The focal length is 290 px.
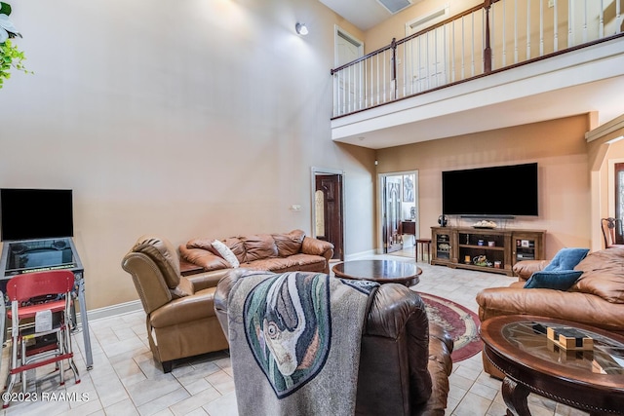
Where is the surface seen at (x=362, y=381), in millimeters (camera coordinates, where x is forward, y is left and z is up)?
(1000, -174, -600)

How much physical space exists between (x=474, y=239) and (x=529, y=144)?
1.98m

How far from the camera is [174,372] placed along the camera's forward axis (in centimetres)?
232

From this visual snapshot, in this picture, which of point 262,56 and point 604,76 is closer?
point 604,76

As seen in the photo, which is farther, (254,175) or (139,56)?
(254,175)

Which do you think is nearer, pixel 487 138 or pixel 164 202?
pixel 164 202

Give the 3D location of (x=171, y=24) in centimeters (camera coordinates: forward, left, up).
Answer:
(410, 200, 260)

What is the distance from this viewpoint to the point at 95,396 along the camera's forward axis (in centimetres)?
204

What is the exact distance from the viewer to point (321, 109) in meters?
6.11

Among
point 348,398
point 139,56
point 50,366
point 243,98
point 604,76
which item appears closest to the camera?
point 348,398

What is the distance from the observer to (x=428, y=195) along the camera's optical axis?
6582 mm

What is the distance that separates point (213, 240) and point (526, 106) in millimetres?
4953

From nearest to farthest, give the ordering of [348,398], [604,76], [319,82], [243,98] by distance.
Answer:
1. [348,398]
2. [604,76]
3. [243,98]
4. [319,82]

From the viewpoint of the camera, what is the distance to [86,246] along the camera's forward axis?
3.42 meters

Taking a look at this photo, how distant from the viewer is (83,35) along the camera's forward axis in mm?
3404

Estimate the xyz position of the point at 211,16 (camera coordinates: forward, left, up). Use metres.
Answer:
(4.49, 1.57, 2.98)

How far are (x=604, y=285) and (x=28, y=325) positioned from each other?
395cm

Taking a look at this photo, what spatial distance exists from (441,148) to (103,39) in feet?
20.1

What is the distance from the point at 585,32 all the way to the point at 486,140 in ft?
8.00

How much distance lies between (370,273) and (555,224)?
4.08m

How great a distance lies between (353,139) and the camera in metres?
6.33

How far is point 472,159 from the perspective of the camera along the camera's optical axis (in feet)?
19.4

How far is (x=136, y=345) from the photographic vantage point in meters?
2.81
